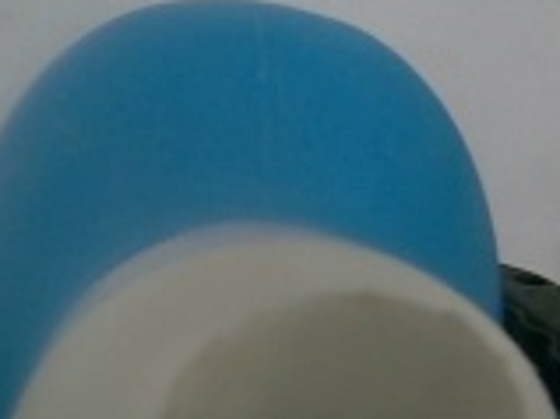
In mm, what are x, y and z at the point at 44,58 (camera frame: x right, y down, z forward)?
(-68, -44, 215)

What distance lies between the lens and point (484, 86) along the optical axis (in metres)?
0.24

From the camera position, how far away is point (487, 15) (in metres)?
0.24

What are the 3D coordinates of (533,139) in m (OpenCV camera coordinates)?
(0.071, -0.020, 0.247)

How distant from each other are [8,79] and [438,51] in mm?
124

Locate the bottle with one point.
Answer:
[230,142]

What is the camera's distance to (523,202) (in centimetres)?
24.8

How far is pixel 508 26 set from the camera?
0.24 meters

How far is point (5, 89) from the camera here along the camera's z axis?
0.21m

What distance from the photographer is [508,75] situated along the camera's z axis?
24.4 cm

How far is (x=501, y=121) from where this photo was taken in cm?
24.5

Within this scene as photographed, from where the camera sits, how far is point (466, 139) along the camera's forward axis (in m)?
0.24
